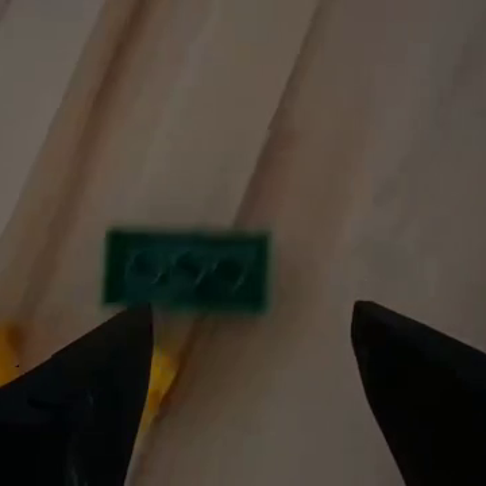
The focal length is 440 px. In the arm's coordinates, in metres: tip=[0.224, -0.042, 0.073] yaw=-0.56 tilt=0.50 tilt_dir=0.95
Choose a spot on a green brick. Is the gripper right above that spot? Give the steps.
Green brick: pixel (185, 270)
Going straight down, the gripper lands at: (235, 319)
Error right in the image ≈ -0.020 m
Error up in the image ≈ 0.019 m
Image right, in the arm's axes = (cos(yaw), sin(yaw)) = (cos(-0.56), sin(-0.56)) = (0.847, -0.531)
Image up, in the arm's axes = (-sin(yaw), cos(yaw)) = (0.531, 0.847)
Move = error right · image right + error up · image up = -0.020 · (0.847, -0.531) + 0.019 · (0.531, 0.847) = (-0.007, 0.027) m
Goal = tip + move = (0.224, -0.042) + (-0.007, 0.027) = (0.217, -0.015) m
Distance to move = √((-0.007)² + 0.027²) = 0.028 m
Lined up (within 0.02 m)? 0.028 ≥ 0.02, so no
